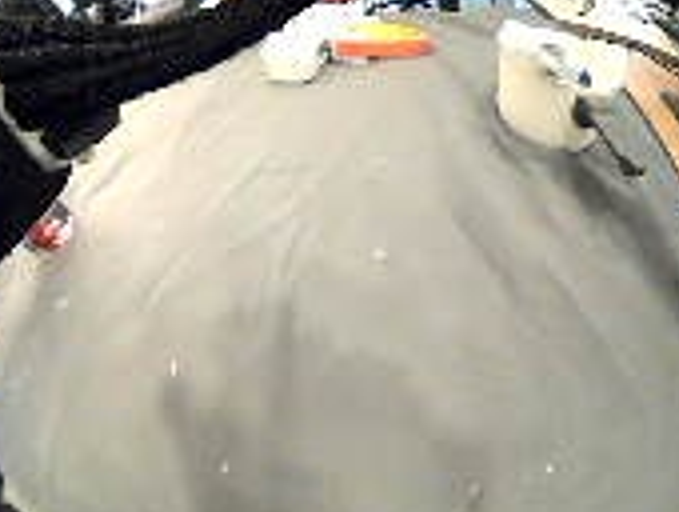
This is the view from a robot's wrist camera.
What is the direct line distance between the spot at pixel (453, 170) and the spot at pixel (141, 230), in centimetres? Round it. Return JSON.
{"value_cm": 35}
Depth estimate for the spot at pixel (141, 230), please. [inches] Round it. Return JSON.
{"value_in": 12}
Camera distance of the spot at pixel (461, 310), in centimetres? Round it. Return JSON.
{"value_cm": 23}
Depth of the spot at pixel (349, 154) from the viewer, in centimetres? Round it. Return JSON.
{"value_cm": 33}
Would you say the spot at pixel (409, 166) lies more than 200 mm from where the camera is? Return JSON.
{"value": true}
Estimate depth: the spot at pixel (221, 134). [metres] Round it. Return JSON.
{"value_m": 0.39}
